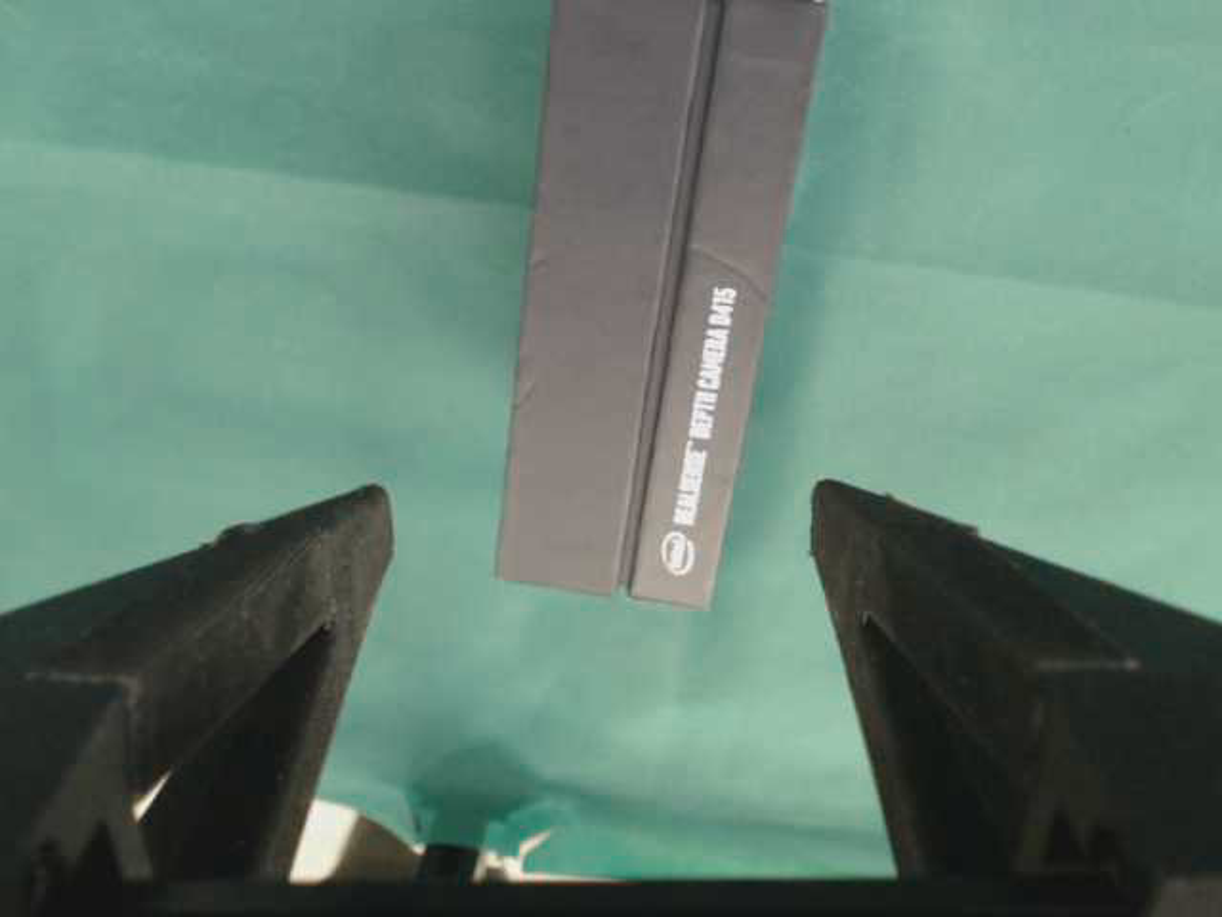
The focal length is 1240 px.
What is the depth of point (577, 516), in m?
0.29
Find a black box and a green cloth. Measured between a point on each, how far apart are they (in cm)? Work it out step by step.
Black box: pixel (676, 96), depth ≈ 25.1 cm
Green cloth: pixel (264, 201), depth ≈ 36.3 cm
Gap across the image ≈ 11.4 cm
Depth gap = 36.3 - 25.1 = 11.2 cm
Distance = √(gap across the image² + depth gap²) = √(11.4² + 11.2²) = 16.0 cm
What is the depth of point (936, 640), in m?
0.12
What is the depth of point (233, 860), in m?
0.12
